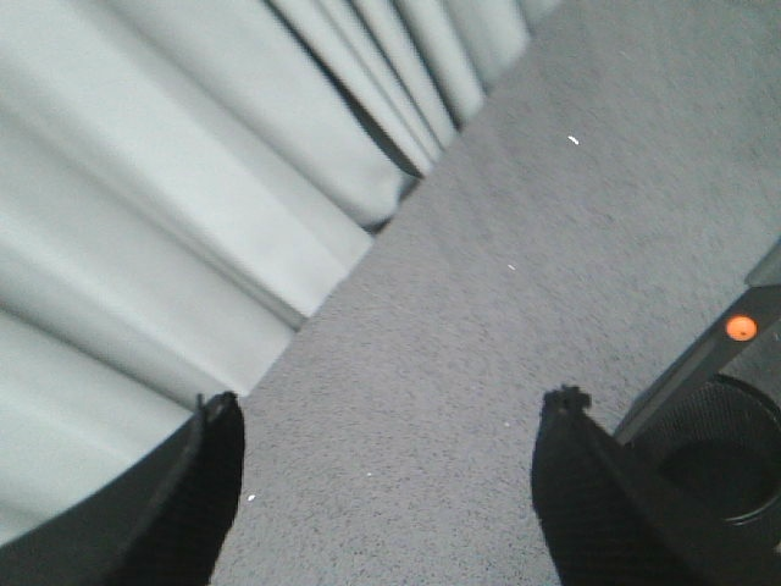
To line the gripper up with the orange pivot screw, it needs to move 17.7 cm right.
The axial distance from the jaws to the orange pivot screw is 17.3 cm.
